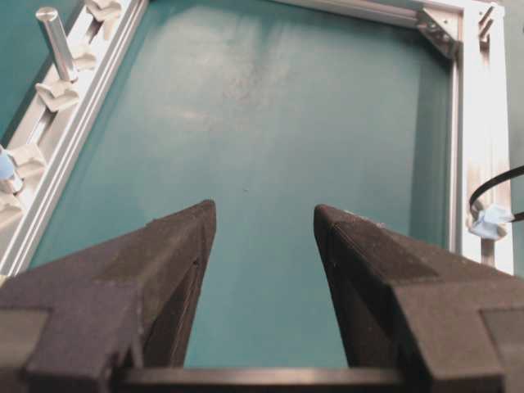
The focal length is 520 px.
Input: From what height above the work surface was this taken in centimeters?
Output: 29.2 cm.
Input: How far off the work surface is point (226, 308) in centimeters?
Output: 0.0 cm.
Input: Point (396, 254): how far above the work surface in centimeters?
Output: 22.1 cm.
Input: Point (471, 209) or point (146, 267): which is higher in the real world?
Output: Point (146, 267).
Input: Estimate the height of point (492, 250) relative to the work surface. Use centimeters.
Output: 2.7 cm.
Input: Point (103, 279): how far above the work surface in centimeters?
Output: 22.7 cm.
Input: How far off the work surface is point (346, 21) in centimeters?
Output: 0.0 cm.
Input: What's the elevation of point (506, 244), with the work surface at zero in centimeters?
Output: 2.9 cm.
